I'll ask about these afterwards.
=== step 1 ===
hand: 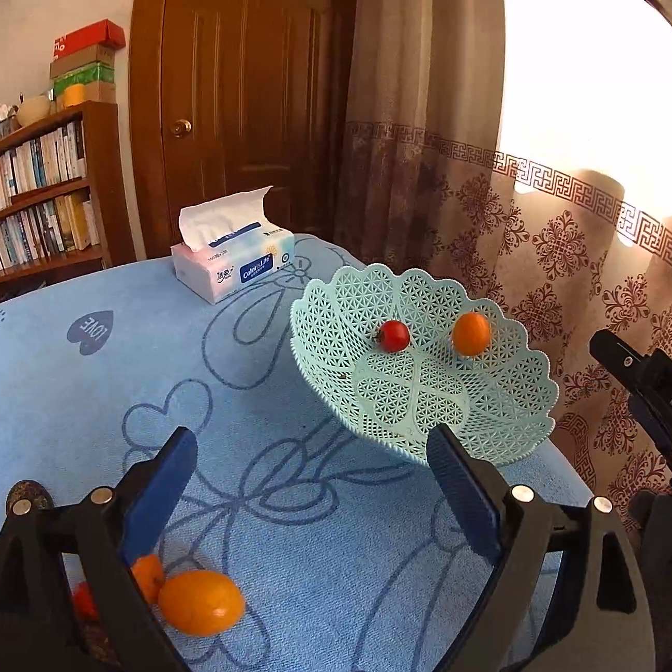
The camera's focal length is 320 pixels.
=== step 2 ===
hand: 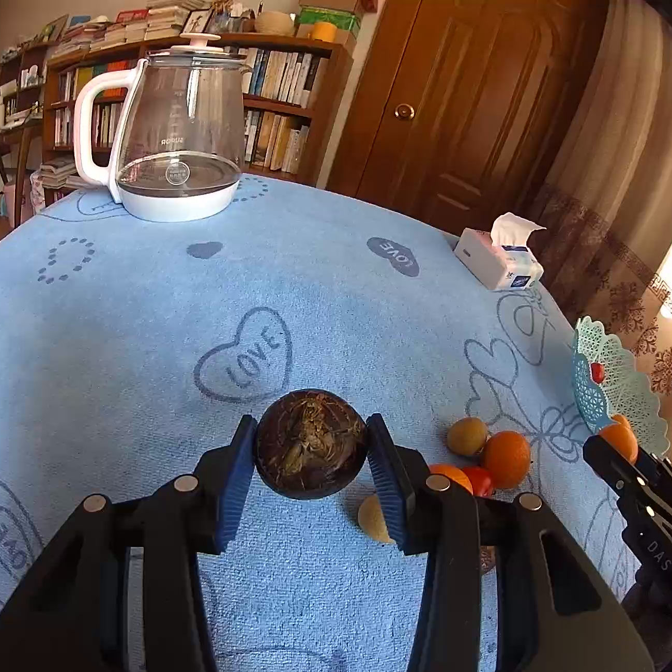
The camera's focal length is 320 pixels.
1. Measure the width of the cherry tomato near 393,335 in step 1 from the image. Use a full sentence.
The width across the cherry tomato near 393,335 in step 1 works out to 2.9 centimeters.
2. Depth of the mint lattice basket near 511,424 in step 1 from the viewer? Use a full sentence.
The picture puts the mint lattice basket near 511,424 in step 1 at a depth of 19.6 centimeters.
